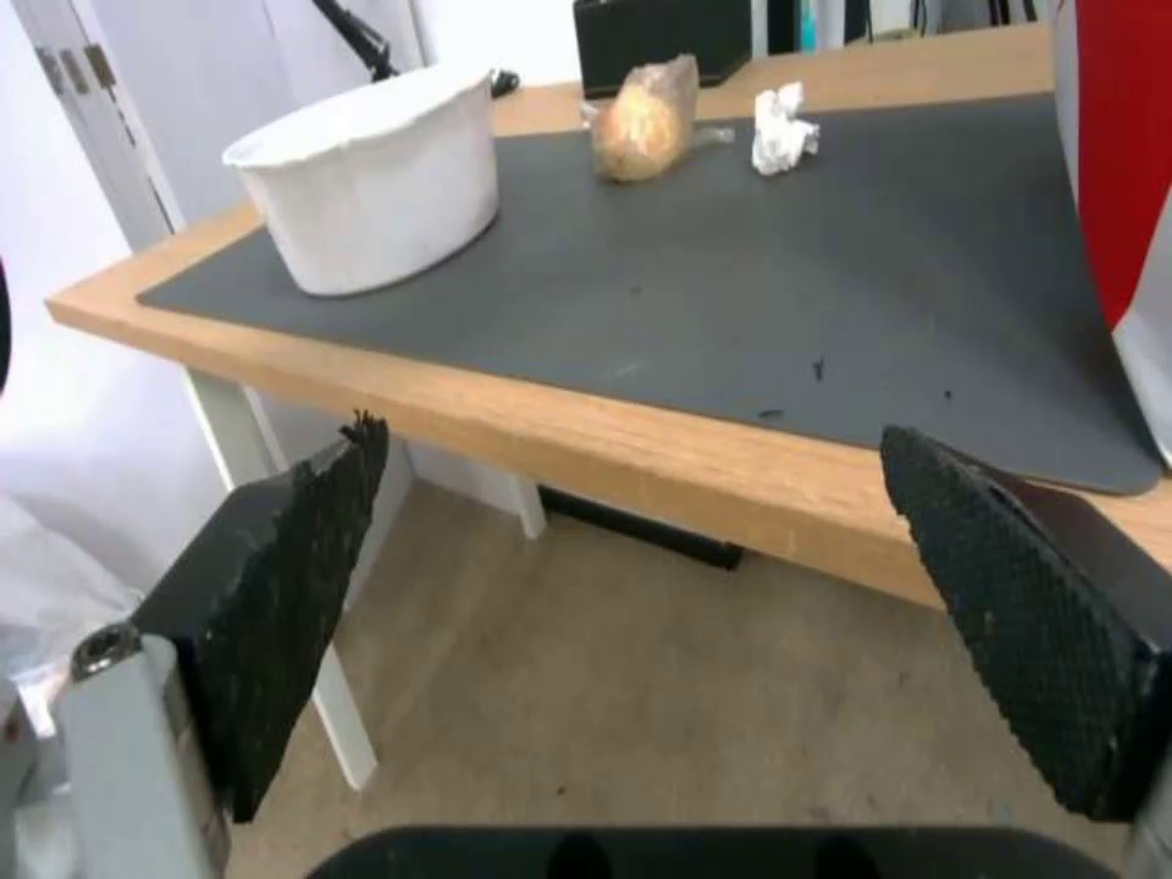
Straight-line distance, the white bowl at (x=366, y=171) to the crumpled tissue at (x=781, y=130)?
Approximately 12.5 inches
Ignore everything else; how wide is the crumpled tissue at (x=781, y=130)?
Approximately 2.2 inches
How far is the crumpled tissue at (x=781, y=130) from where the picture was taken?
Approximately 18.3 inches
